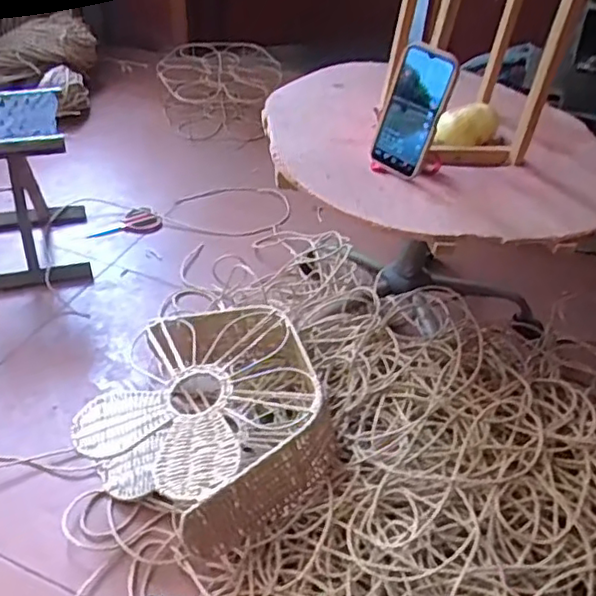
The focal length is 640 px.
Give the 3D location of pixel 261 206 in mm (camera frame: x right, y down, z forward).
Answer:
(-83, -208, 1454)

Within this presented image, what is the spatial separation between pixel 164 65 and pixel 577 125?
1.150 m

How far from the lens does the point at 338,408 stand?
96.3 cm

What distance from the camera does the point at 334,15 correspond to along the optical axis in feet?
5.791

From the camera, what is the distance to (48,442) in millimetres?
985

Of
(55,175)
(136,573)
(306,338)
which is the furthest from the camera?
(55,175)

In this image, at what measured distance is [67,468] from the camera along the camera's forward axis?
37.40 inches

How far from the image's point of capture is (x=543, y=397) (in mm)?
932

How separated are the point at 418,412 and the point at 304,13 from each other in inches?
52.58

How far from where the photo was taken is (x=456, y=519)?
791 mm

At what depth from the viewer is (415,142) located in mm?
820

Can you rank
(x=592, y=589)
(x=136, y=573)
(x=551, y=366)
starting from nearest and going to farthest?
(x=592, y=589)
(x=136, y=573)
(x=551, y=366)

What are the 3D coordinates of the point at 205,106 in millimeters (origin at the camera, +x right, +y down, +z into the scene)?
(-250, -518, 1731)

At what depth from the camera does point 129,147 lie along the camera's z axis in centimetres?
165.7

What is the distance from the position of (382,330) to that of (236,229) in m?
0.530

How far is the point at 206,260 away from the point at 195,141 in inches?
19.45

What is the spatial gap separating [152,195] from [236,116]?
0.371 m

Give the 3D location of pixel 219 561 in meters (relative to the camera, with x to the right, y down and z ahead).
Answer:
(-0.104, 0.349, 0.850)

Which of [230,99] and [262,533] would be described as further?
[230,99]

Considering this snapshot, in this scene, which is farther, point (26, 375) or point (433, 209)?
point (26, 375)

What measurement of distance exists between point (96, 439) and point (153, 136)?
103.9 centimetres

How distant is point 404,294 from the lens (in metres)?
1.092
